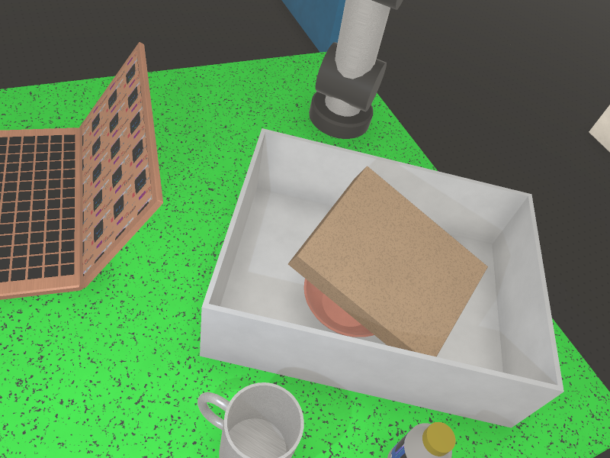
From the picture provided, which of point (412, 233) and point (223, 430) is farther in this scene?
point (412, 233)

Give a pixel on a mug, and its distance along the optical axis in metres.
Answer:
[256, 421], 0.605 metres

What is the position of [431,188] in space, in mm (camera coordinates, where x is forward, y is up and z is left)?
(772, 60, -186)

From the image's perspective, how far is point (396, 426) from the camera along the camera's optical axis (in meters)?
0.634

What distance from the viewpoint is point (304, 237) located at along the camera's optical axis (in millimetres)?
786

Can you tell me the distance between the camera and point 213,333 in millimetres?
596

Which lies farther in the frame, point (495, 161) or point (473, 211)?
point (495, 161)

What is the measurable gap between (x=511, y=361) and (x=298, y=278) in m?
0.303

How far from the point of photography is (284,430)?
0.588 m

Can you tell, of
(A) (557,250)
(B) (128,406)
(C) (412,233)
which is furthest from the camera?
(A) (557,250)

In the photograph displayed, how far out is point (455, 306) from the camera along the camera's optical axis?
2.158ft

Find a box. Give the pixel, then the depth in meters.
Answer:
[390,266], 0.647 meters

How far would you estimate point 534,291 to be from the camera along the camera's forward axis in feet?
2.194

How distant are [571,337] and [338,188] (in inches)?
42.02

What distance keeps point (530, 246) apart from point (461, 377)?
0.767ft

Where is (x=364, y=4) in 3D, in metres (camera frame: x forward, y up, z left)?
(0.743, 0.317, -0.084)

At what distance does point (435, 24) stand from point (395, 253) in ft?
7.097

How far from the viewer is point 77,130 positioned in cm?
83.0

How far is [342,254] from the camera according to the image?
0.634 meters

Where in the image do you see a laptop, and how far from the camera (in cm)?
(78, 189), 75.8 cm

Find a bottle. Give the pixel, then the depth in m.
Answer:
(425, 442), 0.527 m
